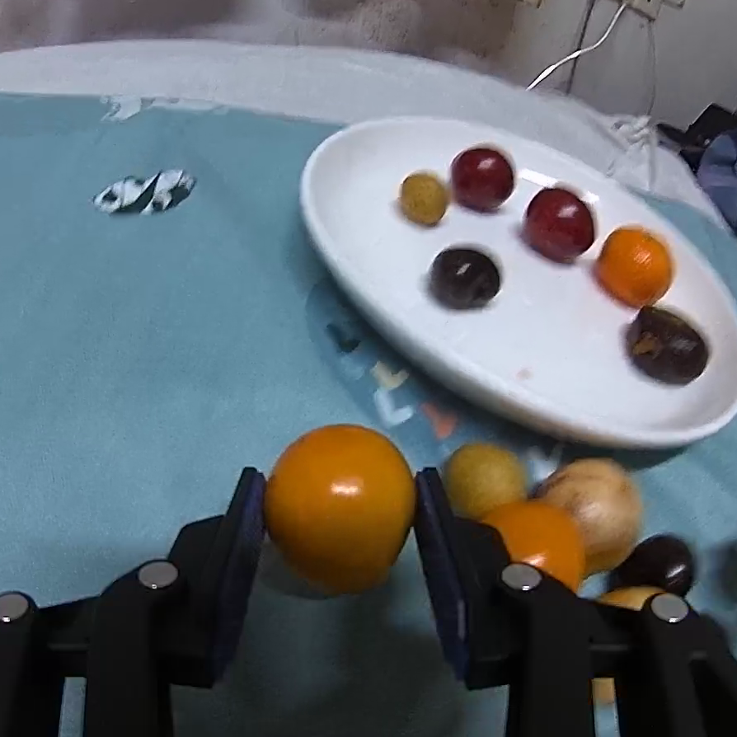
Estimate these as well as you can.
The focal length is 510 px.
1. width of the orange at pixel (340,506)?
3.3 centimeters
